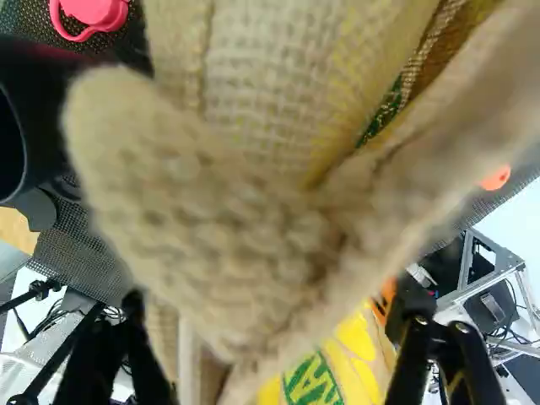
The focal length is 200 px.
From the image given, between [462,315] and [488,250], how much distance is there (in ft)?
0.650

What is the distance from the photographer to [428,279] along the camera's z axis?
0.647 m

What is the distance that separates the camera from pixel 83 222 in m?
0.294

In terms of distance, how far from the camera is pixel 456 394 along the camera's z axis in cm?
7.8

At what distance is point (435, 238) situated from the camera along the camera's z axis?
321mm

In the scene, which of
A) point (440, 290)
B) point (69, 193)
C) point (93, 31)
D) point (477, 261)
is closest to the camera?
point (93, 31)

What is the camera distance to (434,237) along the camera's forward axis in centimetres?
32.2

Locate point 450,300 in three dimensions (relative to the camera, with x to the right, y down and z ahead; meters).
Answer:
(0.462, 0.240, 0.523)

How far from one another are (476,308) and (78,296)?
43.30 inches

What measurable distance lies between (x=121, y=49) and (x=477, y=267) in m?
0.856

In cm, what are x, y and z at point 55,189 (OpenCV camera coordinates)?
(-29.4, -2.7, 26.6)

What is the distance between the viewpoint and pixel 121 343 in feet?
0.322

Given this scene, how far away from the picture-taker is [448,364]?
90mm

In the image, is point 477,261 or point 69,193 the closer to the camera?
point 69,193

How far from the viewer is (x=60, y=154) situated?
10.6 cm

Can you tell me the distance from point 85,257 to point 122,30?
0.327 m

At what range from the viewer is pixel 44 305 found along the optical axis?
619mm

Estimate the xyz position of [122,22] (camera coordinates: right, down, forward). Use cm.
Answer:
(-14.7, -18.2, 19.0)

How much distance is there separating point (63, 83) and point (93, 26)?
13.9 centimetres

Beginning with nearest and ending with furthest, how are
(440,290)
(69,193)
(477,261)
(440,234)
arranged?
(69,193) < (440,234) < (477,261) < (440,290)

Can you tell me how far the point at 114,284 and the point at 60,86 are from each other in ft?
1.188

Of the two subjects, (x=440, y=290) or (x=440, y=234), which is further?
(x=440, y=290)
